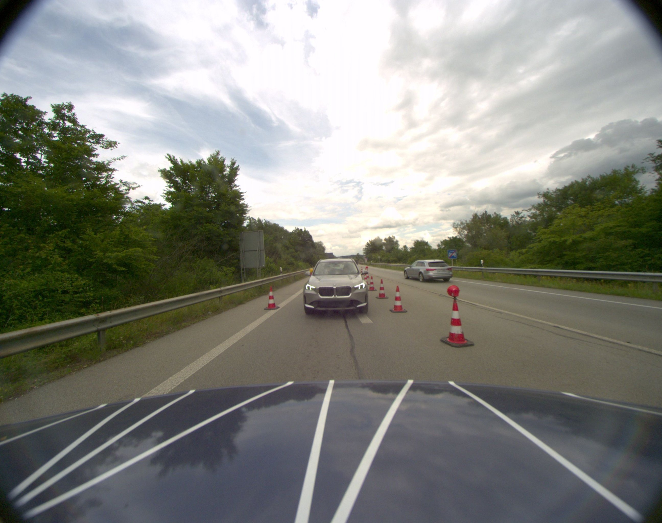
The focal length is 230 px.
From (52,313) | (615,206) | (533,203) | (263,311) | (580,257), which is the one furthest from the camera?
(533,203)

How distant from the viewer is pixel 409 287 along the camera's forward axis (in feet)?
43.4

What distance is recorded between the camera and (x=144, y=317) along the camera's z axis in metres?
5.08

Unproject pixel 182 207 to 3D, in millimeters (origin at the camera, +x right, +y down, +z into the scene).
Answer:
(-8941, -3346, 13908)

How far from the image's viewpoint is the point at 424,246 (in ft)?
201

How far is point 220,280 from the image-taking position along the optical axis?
12.1m

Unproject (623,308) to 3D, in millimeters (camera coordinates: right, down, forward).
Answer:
(8494, 1282, 6776)

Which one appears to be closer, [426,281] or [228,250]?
[426,281]

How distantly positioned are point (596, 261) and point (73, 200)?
2328cm

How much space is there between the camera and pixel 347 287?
621 centimetres

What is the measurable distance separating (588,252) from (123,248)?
75.6 feet

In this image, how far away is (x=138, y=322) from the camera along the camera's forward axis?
16.0 feet

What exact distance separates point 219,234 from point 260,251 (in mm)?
2663

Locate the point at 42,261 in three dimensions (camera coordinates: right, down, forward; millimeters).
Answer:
(-6793, -56, 5443)

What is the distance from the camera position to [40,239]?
648cm

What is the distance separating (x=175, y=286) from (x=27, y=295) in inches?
203

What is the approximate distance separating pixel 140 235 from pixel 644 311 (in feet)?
50.4

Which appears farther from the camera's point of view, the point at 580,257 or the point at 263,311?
the point at 580,257

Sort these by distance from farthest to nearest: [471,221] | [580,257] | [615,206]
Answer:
[471,221], [615,206], [580,257]

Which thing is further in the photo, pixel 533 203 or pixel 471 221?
pixel 533 203

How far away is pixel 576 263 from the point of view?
44.9ft

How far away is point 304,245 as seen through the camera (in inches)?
1945

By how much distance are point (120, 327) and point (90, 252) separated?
3.15 meters
